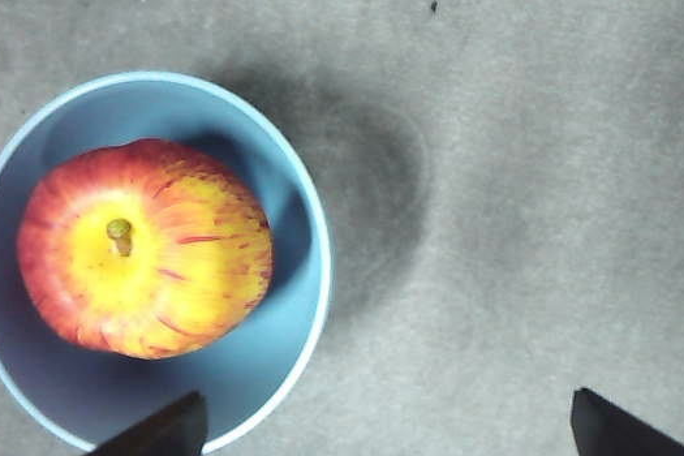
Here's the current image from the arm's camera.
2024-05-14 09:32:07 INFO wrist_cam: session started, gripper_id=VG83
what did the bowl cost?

Can't tell from a photo.

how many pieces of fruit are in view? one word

One

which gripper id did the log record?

The log recorded gripper id VG83.

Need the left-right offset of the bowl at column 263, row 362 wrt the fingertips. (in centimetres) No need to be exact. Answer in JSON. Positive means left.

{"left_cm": 5}

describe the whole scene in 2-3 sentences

A red and yellow apple sits in a round blue bowl on the left, on a plain grey surface. Two dark gripper fingertips poke in at the bottom edge. The right side is mostly empty apart from a soft shadow next to the bowl.

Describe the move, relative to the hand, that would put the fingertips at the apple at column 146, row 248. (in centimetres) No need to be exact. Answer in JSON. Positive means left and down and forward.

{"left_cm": 7, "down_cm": -1, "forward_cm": 6}

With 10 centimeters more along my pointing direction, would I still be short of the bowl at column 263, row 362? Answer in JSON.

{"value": false}

